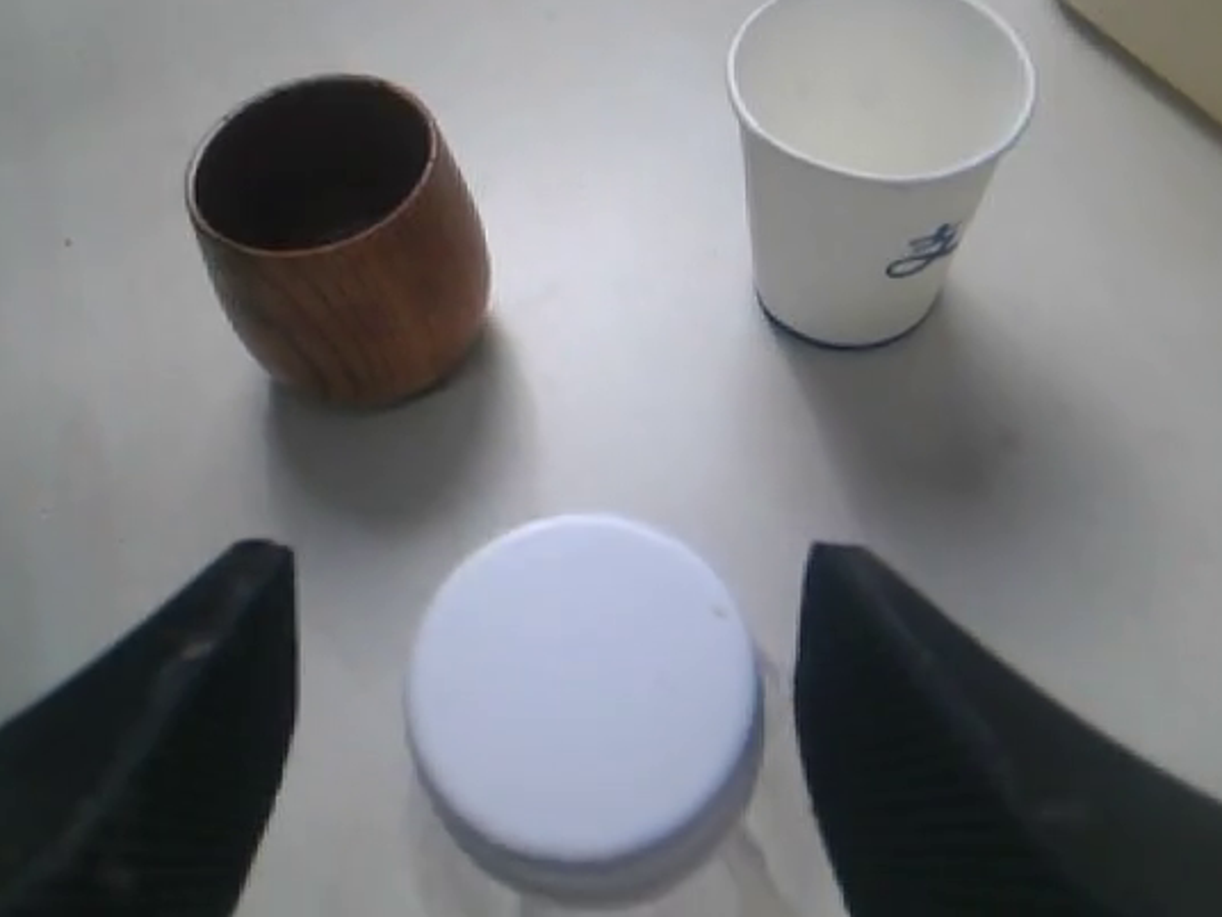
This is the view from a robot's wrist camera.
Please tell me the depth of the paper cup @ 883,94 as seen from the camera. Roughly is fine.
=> The range from the camera to the paper cup @ 883,94 is 32 centimeters.
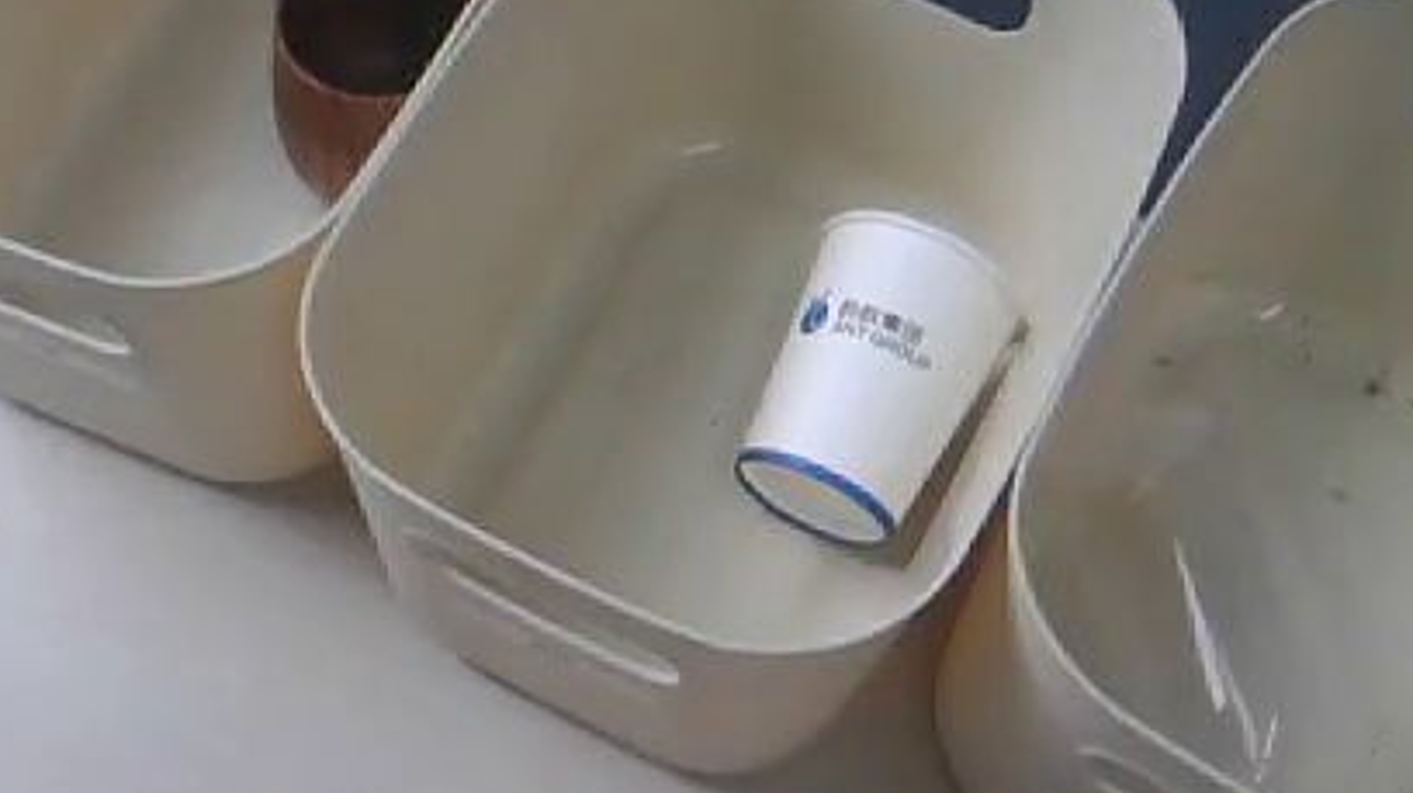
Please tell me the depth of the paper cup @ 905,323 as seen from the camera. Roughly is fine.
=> The range from the camera to the paper cup @ 905,323 is 51 centimeters.
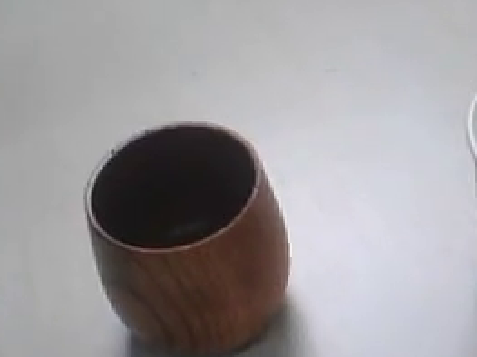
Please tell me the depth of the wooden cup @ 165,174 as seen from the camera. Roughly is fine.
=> The range from the camera to the wooden cup @ 165,174 is 36 centimeters.
